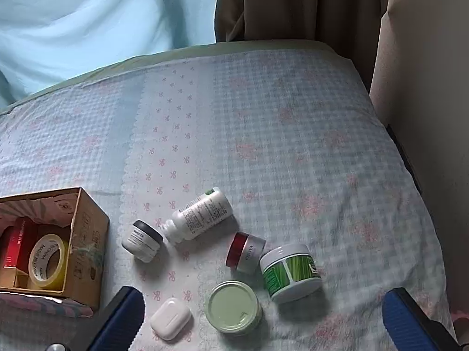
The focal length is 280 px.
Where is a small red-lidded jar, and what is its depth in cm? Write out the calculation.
Position in the image: (244, 252)
Edge pixels: (239, 272), (250, 235)
Size in the image = √((250 − 239)² + (272 − 235)²) = 39 px
Physical size ≈ 5.2 cm
Distance = focal length × physical size ÷ size in the image = 280 × 5.2 ÷ 39 = 37.3 cm
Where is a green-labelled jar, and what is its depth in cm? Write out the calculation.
Position in the image: (292, 273)
Edge pixels: (263, 283), (314, 262)
Size in the image = √((314 − 263)² + (283 − 262)²) = 55 px
Physical size ≈ 6.8 cm
Distance = focal length × physical size ÷ size in the image = 280 × 6.8 ÷ 55 = 34.6 cm
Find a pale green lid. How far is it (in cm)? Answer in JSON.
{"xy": [234, 306], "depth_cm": 33.9}
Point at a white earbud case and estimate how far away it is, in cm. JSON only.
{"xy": [171, 318], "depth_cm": 35.3}
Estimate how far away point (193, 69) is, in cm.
63.9
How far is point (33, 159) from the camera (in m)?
0.53
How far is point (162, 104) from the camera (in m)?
0.58
